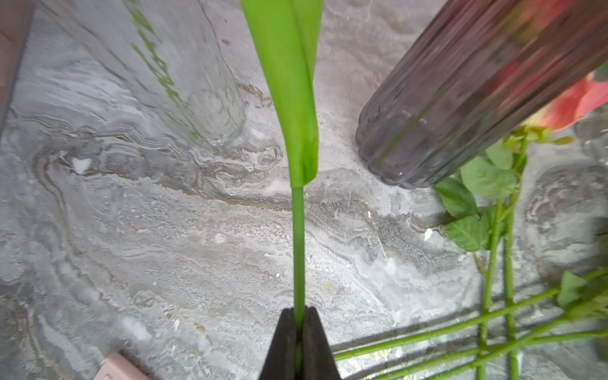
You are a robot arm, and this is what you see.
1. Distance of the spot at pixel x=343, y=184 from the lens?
The camera is 227 millimeters from the spot at pixel x=343, y=184.
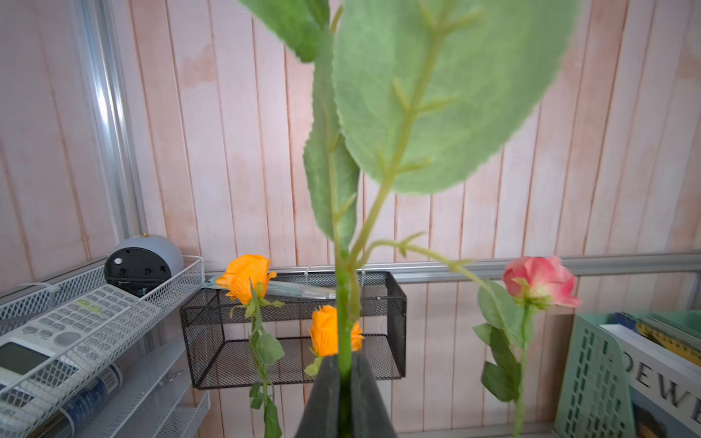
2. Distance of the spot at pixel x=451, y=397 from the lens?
The camera is 576 millimeters from the spot at pixel x=451, y=397.
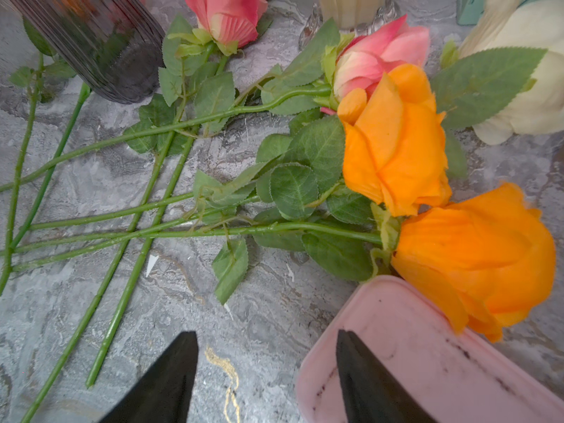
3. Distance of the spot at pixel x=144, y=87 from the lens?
The camera is 256 millimeters from the spot at pixel x=144, y=87.
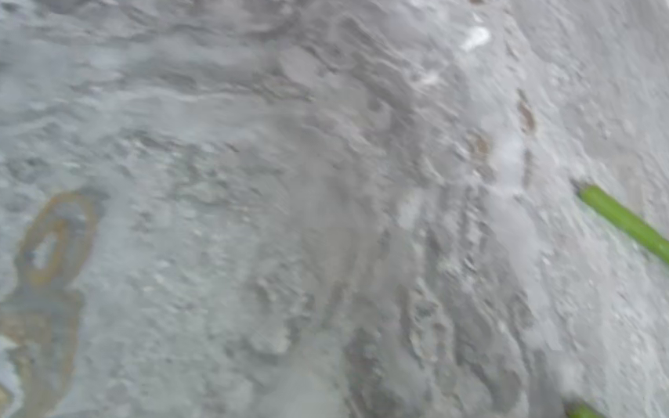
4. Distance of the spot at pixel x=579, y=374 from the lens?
The camera is 136 millimeters from the spot at pixel x=579, y=374.
